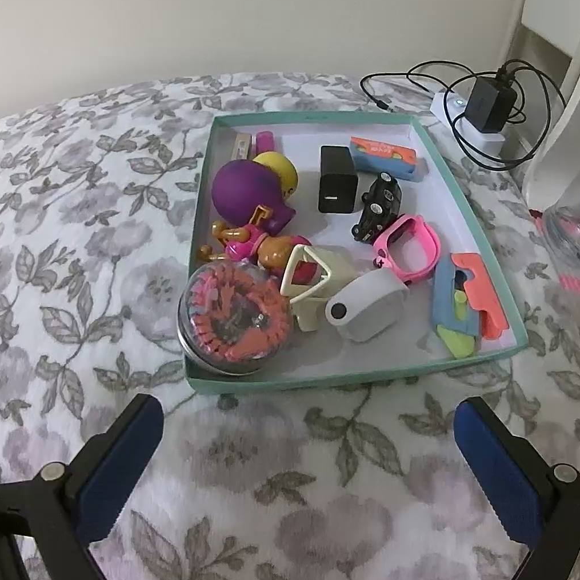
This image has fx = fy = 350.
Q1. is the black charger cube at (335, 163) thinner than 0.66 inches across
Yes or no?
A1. No.

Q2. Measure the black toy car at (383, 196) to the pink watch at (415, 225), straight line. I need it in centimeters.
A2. 3.7 centimeters.

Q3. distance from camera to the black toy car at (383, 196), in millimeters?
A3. 269 millimeters.

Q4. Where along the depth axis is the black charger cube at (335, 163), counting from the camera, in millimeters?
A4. 275 millimeters.

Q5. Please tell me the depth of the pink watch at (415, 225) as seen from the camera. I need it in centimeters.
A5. 28.0 centimeters.

